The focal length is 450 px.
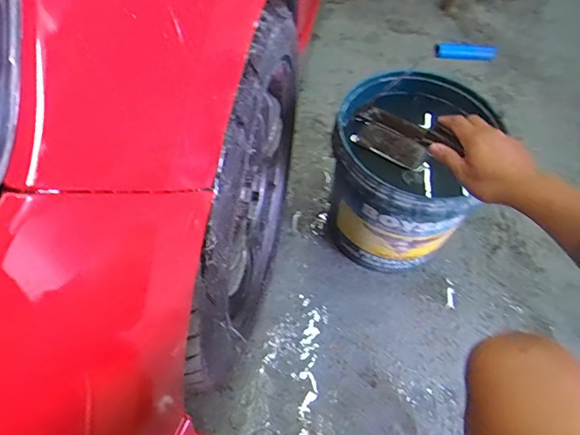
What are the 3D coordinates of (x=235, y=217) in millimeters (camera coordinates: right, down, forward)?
(-60, 0, 495)

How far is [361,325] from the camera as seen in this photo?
937mm

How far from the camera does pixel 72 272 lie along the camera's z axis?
1.503 ft

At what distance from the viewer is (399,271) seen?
1002 mm

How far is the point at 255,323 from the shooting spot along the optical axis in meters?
0.92

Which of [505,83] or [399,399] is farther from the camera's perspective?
[505,83]

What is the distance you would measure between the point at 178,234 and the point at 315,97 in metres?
0.92

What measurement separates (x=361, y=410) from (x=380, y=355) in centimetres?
11.5

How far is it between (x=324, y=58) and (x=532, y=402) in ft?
3.77

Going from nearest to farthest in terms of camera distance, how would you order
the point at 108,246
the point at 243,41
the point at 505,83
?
the point at 243,41, the point at 108,246, the point at 505,83

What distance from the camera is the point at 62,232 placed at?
44.3 centimetres

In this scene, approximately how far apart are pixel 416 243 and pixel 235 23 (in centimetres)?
59.6

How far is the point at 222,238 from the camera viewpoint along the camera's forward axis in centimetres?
47.0

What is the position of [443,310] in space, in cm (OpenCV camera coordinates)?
(32.8, 19.9, 96.4)

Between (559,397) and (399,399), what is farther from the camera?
(399,399)

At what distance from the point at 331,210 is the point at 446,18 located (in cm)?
95.3

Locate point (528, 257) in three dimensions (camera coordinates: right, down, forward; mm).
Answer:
(554, 92, 1044)

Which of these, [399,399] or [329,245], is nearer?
[399,399]

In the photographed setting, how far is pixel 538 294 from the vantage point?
993 mm

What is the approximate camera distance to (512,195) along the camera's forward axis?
539mm

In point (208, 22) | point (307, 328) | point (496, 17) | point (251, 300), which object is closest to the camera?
point (208, 22)

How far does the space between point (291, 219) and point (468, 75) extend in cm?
78.8

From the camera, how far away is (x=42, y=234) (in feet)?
1.42
